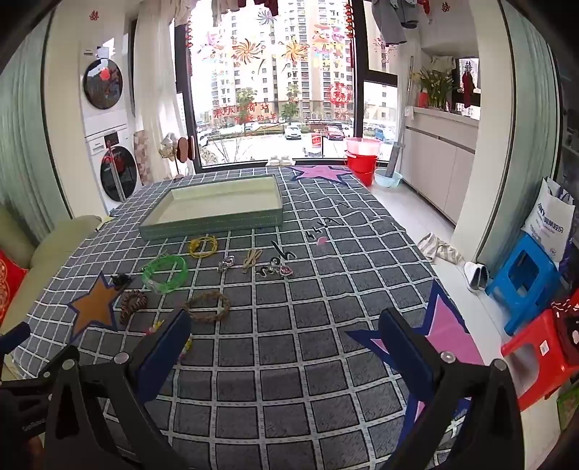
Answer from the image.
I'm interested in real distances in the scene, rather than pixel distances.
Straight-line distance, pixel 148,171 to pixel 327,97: 194.0 cm.
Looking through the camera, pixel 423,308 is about 23.2 cm away.
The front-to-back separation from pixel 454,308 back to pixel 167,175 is 173.4 cm.
